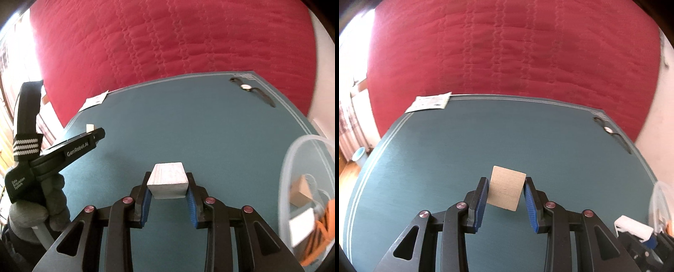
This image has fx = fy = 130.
depth to the flat tan wooden block located at (505, 193)	109 mm
camera range to the red quilted bed located at (506, 48)	333 mm
farther from camera (the teal table located at (485, 136) vs the paper sheet located at (428, 102))	the paper sheet
depth reading for the surface at (419, 102)	344 mm
camera range to the surface at (556, 49)	326 mm
the surface at (551, 40) z-depth	307 mm
